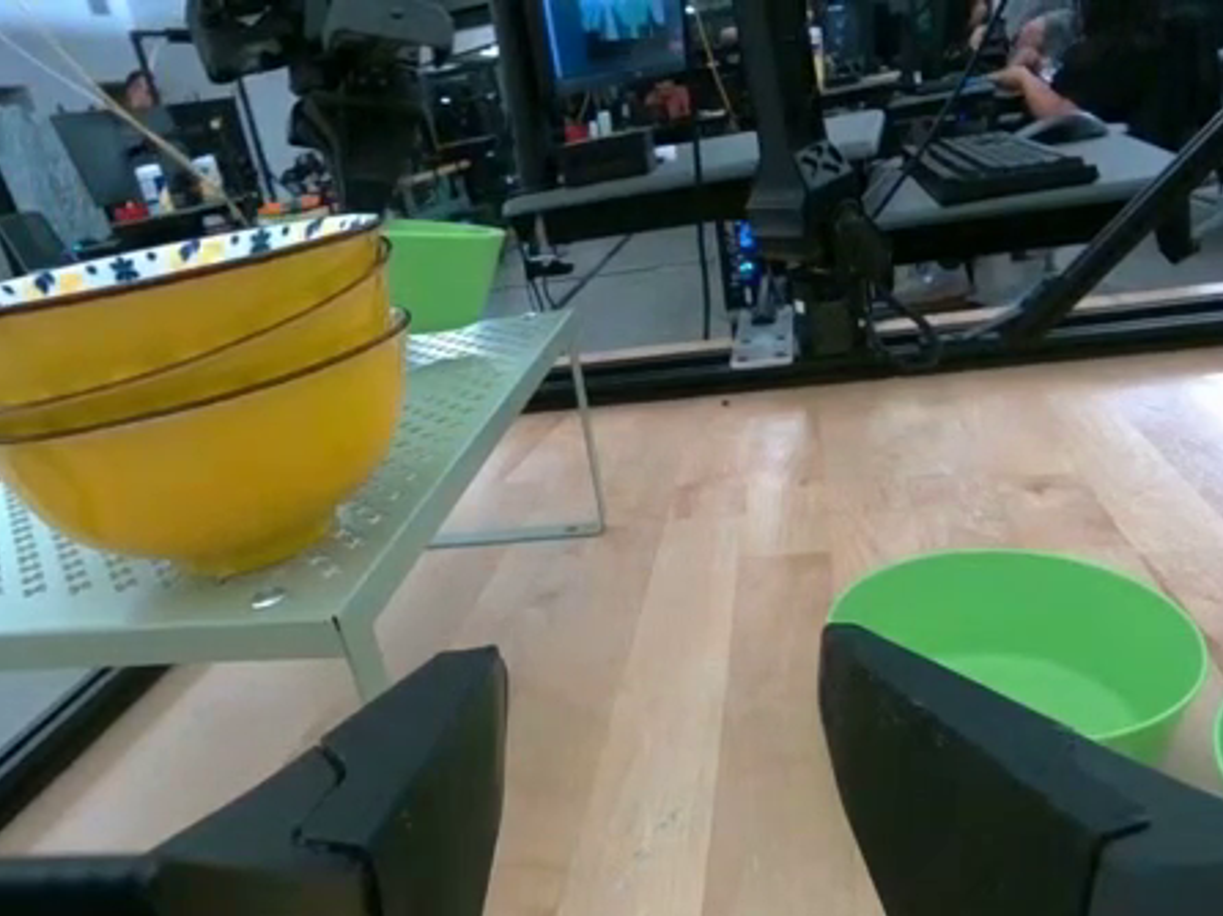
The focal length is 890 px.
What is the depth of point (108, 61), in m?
3.89
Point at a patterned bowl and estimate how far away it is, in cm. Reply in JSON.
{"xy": [50, 333], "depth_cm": 18.2}
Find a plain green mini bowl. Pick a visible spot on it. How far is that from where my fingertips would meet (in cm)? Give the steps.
Where the fingertips would meet: at (654, 658), depth ≈ 11.0 cm
Plain green mini bowl: at (1068, 634), depth ≈ 34.0 cm
Forward = object depth − fingertip depth = 34.0 − 11.0 = 23.0 cm
Right of the fingertips ≈ 18.1 cm
Down from the fingertips ≈ 3.2 cm
Distance = √(forward² + right² + down²) = √(23.0² + 18.1² + 3.2²) = 29.4 cm
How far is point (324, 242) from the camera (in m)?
0.21
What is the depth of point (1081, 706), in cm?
32.7
